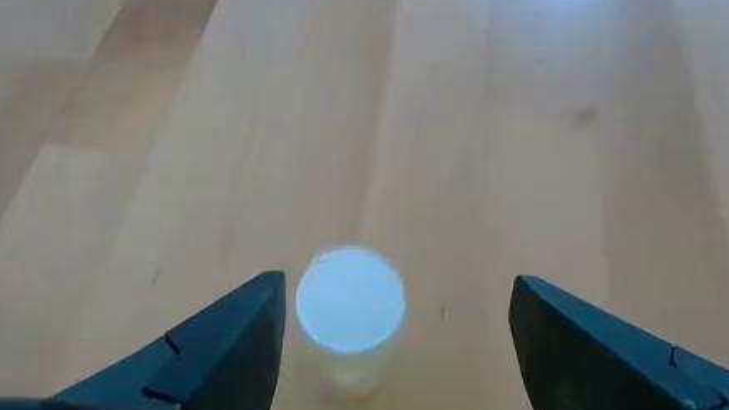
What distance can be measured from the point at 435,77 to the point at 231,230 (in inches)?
4.63

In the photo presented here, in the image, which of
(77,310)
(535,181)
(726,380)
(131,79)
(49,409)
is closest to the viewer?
(49,409)

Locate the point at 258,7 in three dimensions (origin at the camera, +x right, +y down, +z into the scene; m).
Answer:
(-0.055, -0.102, 0.277)

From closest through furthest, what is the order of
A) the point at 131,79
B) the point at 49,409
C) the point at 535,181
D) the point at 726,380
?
the point at 49,409 → the point at 726,380 → the point at 535,181 → the point at 131,79

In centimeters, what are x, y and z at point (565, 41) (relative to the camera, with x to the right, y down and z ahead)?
(9.9, -8.1, 26.8)

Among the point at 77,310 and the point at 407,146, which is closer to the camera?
the point at 77,310

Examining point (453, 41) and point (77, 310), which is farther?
point (453, 41)

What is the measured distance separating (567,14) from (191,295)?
22.8cm

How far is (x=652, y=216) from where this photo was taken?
21.6 centimetres

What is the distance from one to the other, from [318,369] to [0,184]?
0.153 meters

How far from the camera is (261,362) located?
86 mm

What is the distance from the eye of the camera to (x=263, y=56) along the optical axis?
25.9 cm

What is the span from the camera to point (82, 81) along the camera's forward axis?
24.9cm

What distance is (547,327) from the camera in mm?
89

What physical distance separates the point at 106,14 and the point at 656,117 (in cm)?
27.1

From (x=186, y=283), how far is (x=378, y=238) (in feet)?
0.242

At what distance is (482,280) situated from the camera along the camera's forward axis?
0.201m

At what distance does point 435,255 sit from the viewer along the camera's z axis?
0.674 feet

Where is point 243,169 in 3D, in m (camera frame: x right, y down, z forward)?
(-0.051, -0.015, 0.224)

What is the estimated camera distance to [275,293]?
94mm

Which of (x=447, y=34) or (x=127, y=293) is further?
(x=447, y=34)

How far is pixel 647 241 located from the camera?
210mm

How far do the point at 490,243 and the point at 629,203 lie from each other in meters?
0.061
